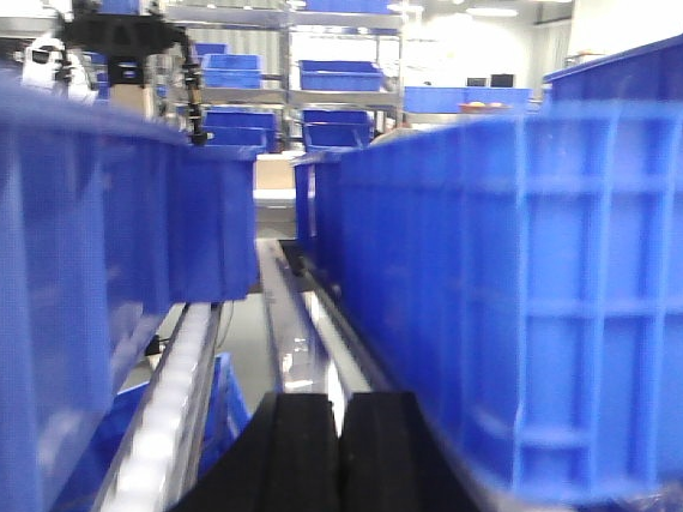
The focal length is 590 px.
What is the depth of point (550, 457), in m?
0.250
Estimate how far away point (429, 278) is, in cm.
32.8
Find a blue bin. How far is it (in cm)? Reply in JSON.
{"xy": [558, 306], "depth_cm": 23.8}
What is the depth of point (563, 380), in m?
0.246
